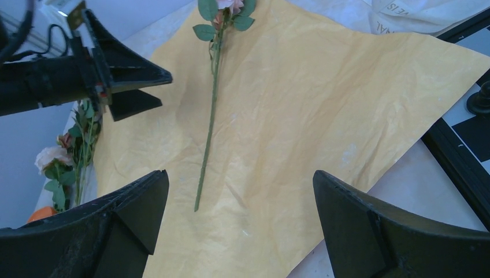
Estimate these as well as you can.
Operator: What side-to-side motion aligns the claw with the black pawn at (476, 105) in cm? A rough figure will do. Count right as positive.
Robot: 19
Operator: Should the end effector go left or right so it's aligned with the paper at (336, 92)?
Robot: right
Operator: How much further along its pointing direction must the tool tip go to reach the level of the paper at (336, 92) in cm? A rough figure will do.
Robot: 16
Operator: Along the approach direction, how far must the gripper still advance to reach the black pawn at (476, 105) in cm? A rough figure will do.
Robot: 7
